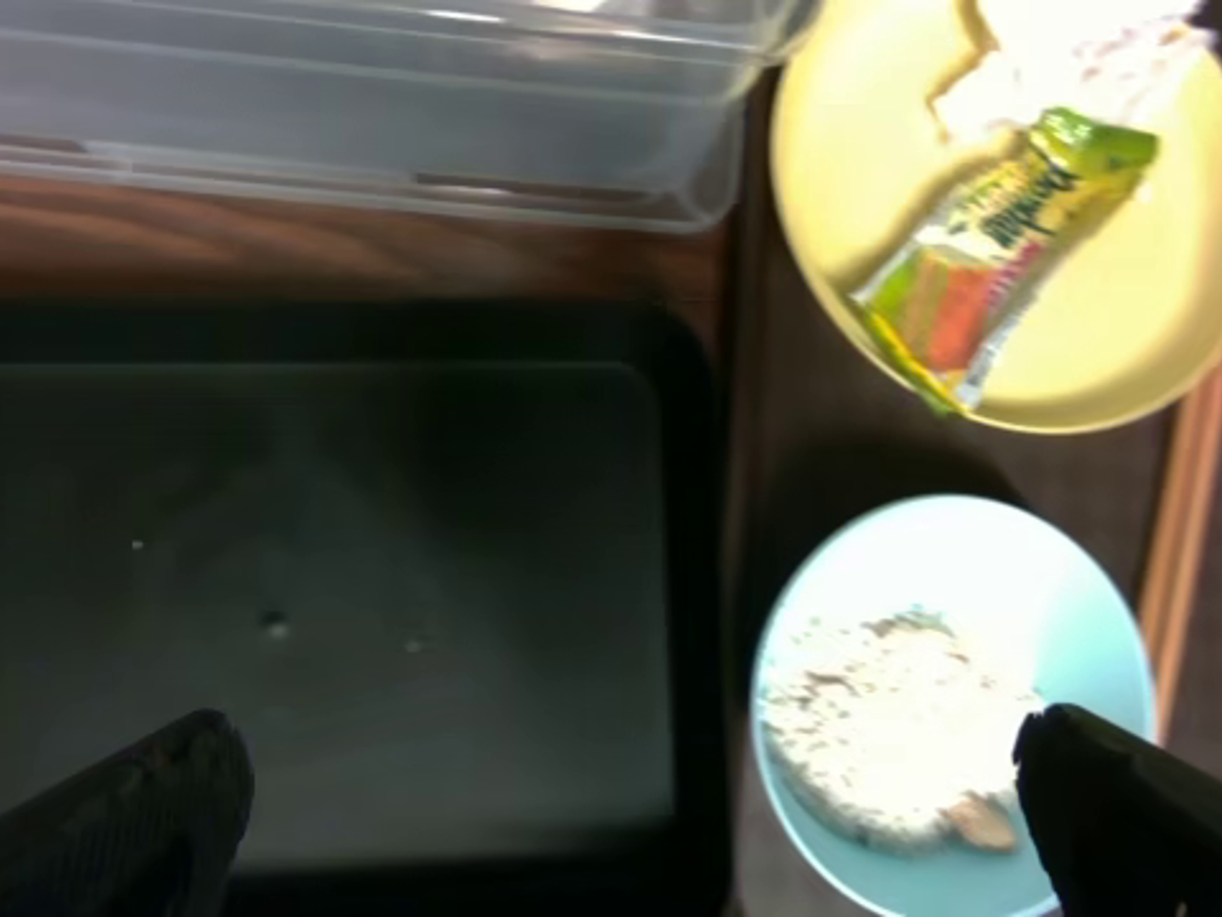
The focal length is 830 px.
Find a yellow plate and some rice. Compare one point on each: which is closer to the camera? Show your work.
Yellow plate: at (1134, 322), depth ≈ 30.5 cm
Rice: at (894, 711), depth ≈ 27.0 cm
Comparison: 27.0 < 30.5
Answer: rice
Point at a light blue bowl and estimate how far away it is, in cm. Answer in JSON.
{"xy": [953, 556], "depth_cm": 28.0}
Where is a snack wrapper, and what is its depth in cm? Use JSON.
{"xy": [945, 296], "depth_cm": 28.4}
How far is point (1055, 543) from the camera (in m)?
0.275
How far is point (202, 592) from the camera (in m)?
0.254
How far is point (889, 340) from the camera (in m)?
0.273
